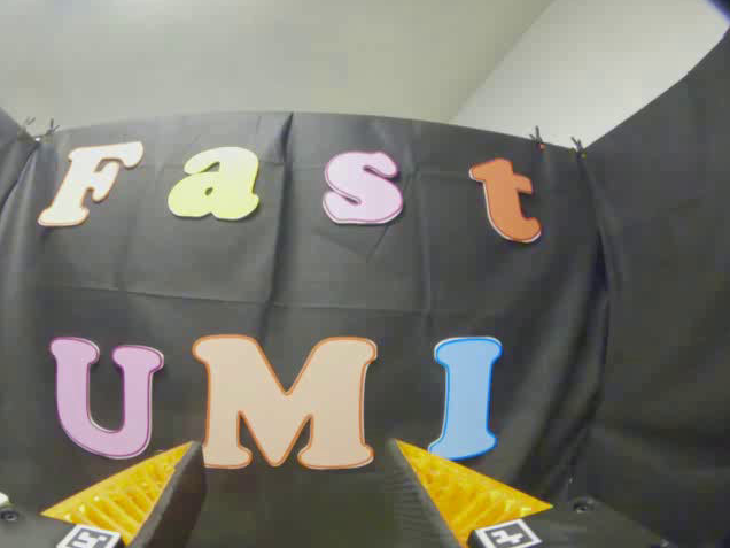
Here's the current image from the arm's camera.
Operator: The spot at pixel [98, 387] — depth in centimetres? Leave out the unit.
Robot: 58.0
Operator: Say whether the spot at pixel [362, 287] is located less than 100cm from the camera that shot this. Answer yes or no.
Robot: yes
Operator: Check which of the spot at pixel [552, 269] and the spot at pixel [175, 261] is farther from the camera.
Robot: spot at pixel [552, 269]
Operator: Depth reading at the spot at pixel [125, 509] in centimetres? Leave out the unit.
Robot: 7.0
